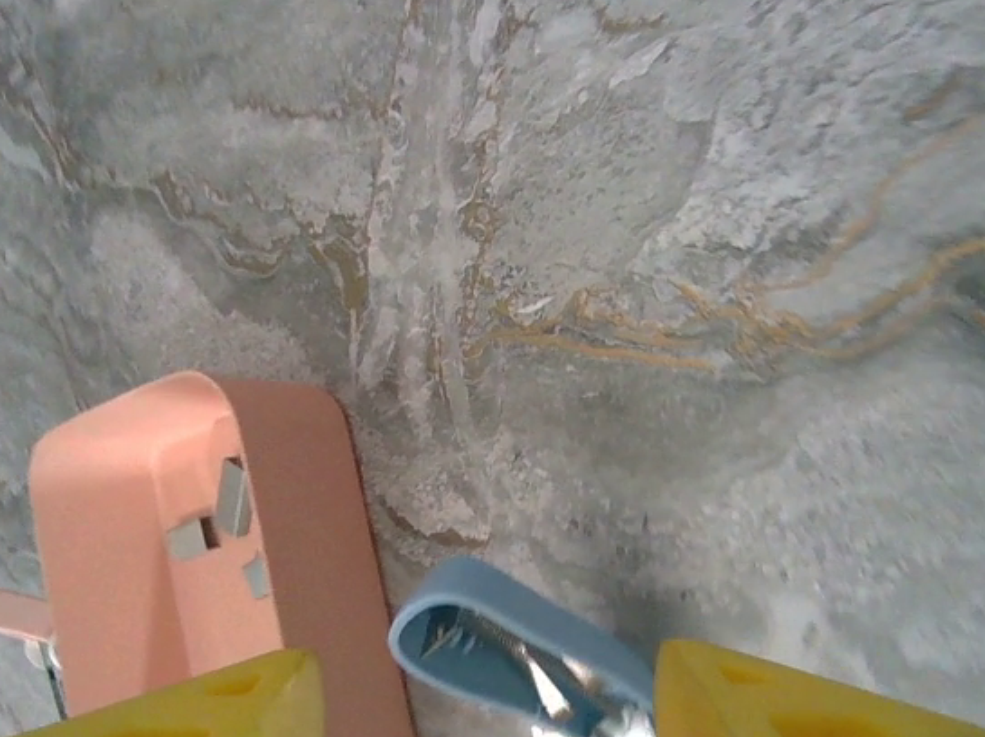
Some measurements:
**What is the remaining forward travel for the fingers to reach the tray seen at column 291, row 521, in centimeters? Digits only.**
8.5

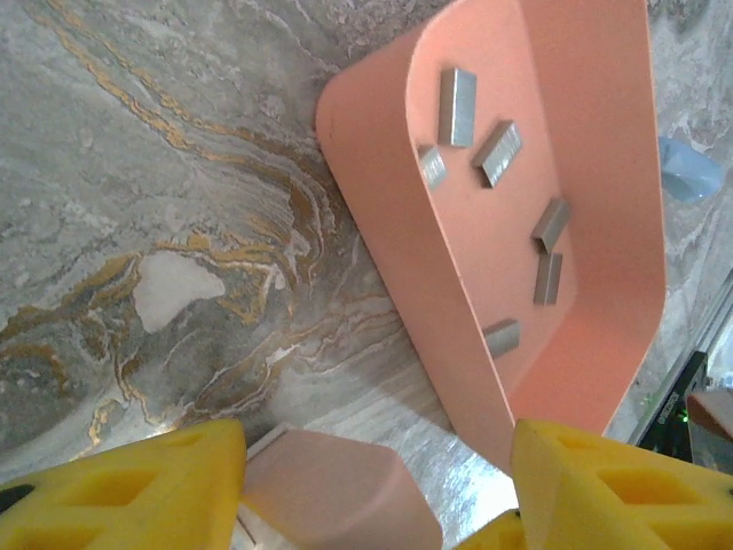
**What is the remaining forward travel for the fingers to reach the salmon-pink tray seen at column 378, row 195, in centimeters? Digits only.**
4.9

